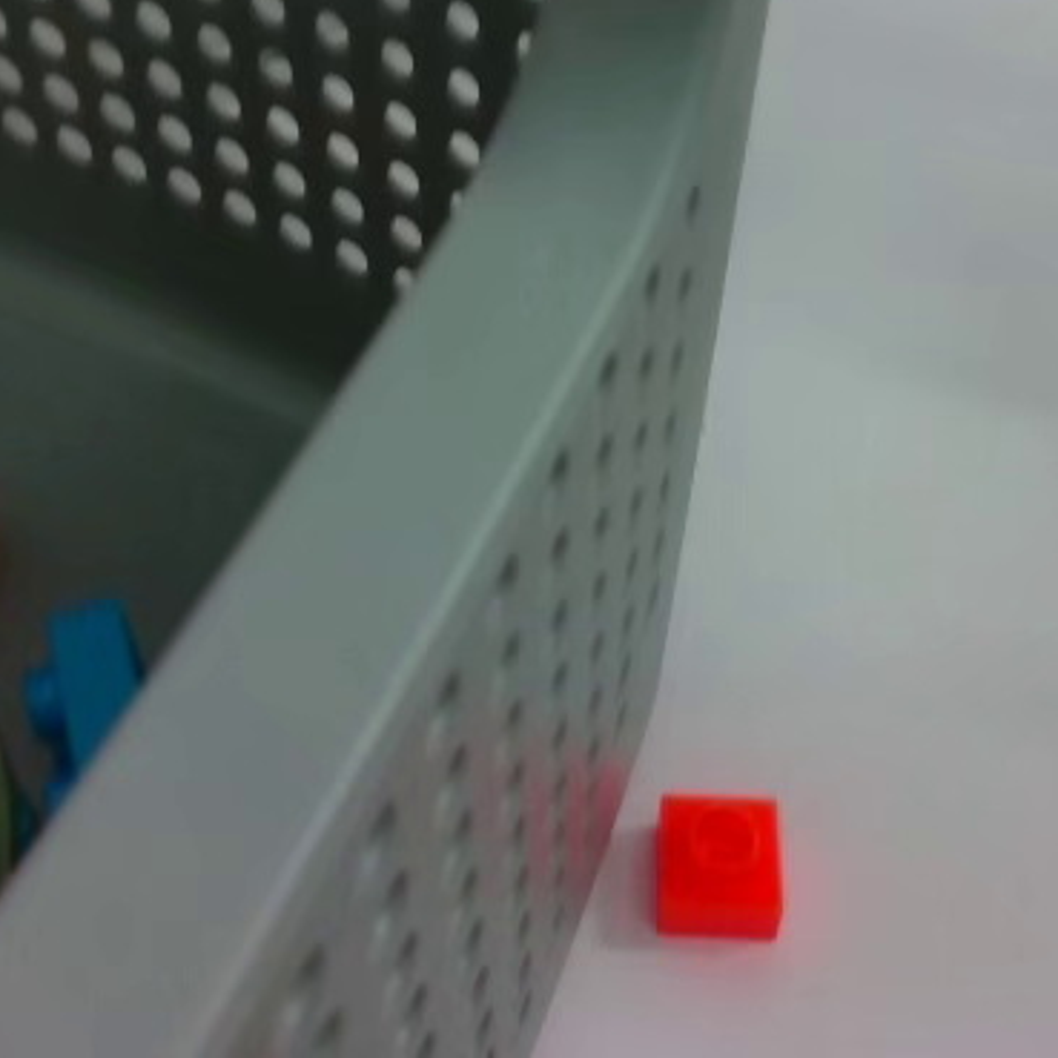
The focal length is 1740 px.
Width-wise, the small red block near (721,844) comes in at 0.6 inches.
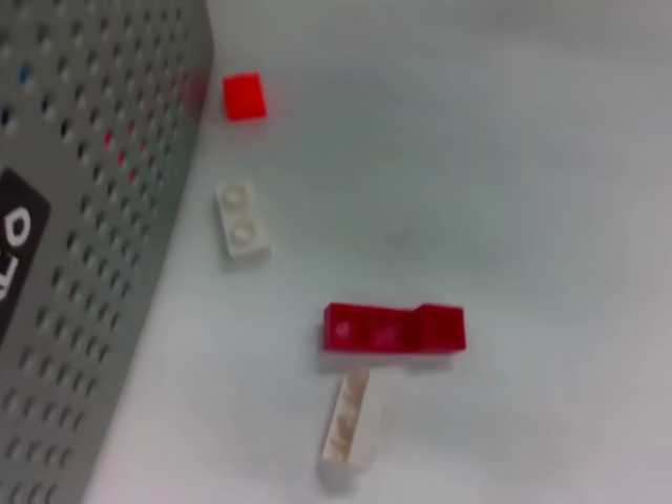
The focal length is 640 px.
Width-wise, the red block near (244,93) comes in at 0.6 inches.
